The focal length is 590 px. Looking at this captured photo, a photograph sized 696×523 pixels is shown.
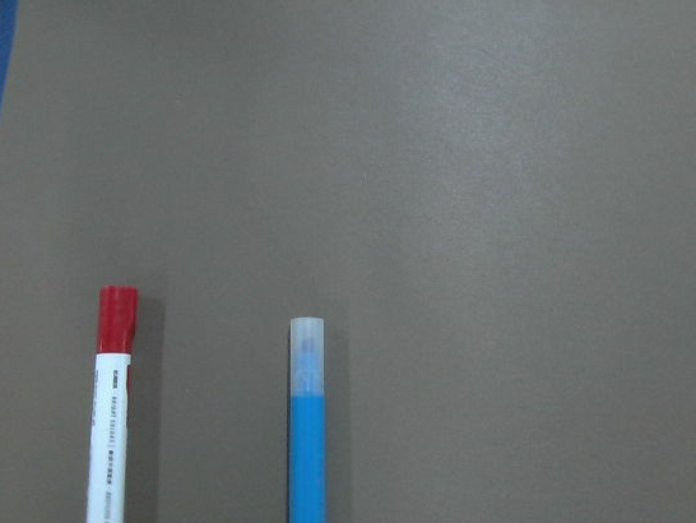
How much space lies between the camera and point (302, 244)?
290 millimetres

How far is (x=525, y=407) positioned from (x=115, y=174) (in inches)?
9.07

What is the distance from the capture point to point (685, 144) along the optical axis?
0.994 feet

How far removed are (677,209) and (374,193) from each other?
15.3 centimetres

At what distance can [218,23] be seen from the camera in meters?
0.317

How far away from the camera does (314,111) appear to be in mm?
306

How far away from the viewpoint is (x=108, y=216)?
29.2cm

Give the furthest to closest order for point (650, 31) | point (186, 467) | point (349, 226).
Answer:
point (650, 31)
point (349, 226)
point (186, 467)

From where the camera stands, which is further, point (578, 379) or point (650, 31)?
point (650, 31)

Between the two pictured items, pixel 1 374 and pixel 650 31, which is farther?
pixel 650 31

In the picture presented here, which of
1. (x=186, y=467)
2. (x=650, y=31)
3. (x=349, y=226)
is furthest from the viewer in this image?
(x=650, y=31)

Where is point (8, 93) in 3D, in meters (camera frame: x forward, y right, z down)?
(0.307, -0.176, -0.087)

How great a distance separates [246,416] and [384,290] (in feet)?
0.288

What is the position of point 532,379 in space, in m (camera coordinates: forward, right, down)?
(0.276, 0.087, 0.056)

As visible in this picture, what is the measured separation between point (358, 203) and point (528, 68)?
117mm

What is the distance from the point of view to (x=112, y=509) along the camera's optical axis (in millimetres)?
250

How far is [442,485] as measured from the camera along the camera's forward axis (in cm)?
26.4

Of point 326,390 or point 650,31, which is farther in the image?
point 650,31

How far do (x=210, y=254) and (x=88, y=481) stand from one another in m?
0.114

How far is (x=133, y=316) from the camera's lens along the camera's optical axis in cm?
27.2

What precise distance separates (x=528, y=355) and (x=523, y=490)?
0.201ft

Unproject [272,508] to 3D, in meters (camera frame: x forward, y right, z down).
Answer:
(0.262, -0.034, 0.111)

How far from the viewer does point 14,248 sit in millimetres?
288
